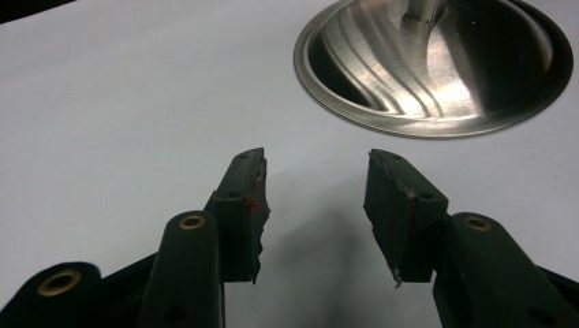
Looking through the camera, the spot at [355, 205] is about 12 centimeters away.
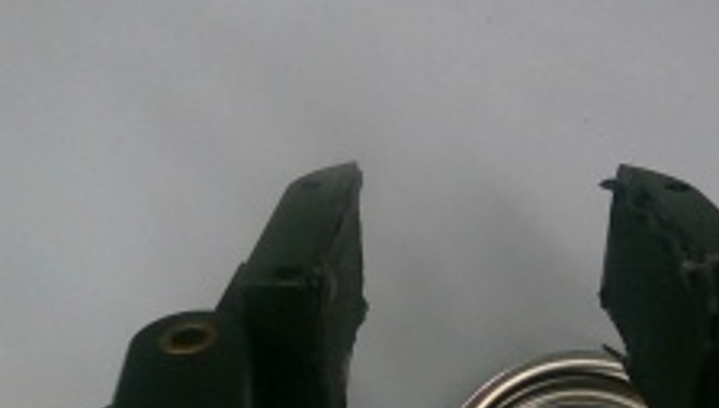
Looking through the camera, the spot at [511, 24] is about 21 centimeters away.
